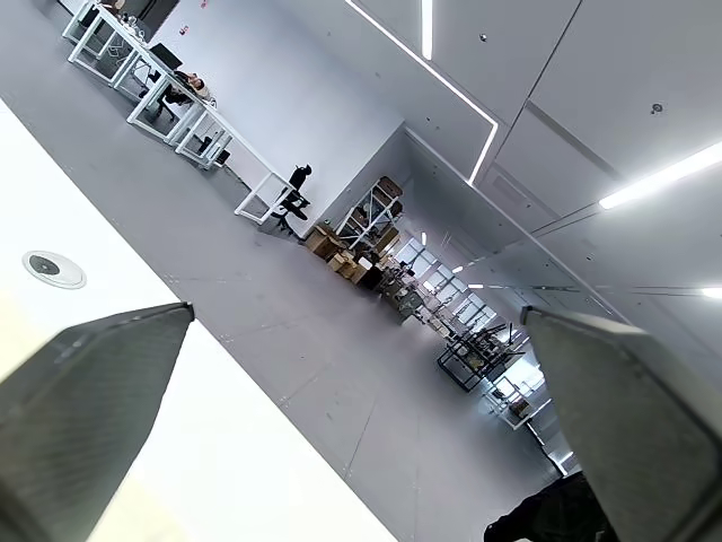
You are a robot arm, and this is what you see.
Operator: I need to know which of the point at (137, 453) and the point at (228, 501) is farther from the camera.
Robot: The point at (228, 501).
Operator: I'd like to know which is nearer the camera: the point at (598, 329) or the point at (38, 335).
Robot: The point at (598, 329).
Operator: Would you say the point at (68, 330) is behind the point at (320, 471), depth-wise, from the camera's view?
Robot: Nope.
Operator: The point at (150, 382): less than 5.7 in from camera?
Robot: Yep.
